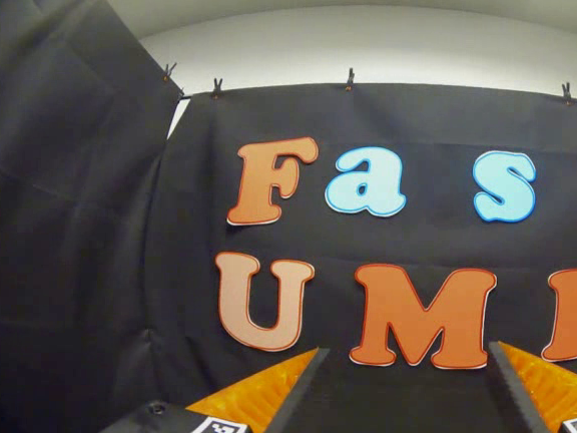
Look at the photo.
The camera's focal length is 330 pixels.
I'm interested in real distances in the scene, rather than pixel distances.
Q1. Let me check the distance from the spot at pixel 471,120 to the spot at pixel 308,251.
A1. 26 inches.

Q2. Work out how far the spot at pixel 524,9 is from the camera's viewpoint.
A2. 54 inches.

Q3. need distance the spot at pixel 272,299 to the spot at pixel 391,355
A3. 14 inches.

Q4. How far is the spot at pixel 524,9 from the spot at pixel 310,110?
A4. 79 inches.

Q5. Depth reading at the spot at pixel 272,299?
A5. 34 inches.

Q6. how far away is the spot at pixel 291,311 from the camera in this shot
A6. 33 inches.

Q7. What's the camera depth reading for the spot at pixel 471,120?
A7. 32 inches.

